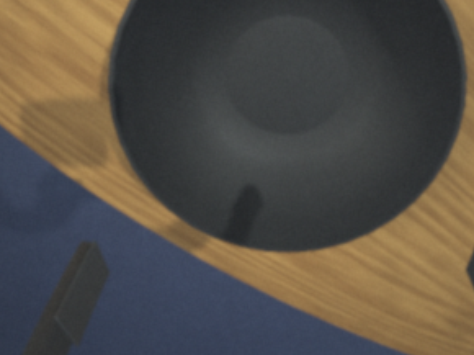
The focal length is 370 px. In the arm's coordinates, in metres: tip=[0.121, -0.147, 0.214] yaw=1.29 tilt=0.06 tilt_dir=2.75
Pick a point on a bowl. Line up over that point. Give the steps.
Bowl: pixel (286, 80)
Going straight down, the gripper lands at: (284, 92)
Offset right in the image ≈ 0.001 m
Offset up in the image ≈ 0.008 m
Image right, in the arm's axes = (cos(yaw), sin(yaw)) = (cos(1.29), sin(1.29)) = (0.277, 0.961)
Image up, in the arm's axes = (-sin(yaw), cos(yaw)) = (-0.961, 0.277)
Move = offset right × image right + offset up × image up = 0.001 × (0.277, 0.961) + 0.008 × (-0.961, 0.277) = (-0.007, 0.003) m
New position = tip + move = (0.121, -0.147) + (-0.007, 0.003) = (0.114, -0.144) m
Distance to move = √((-0.007)² + 0.003²) = 0.008 m
Lined up already (within 0.02 m)? 0.008 < 0.02, so yes
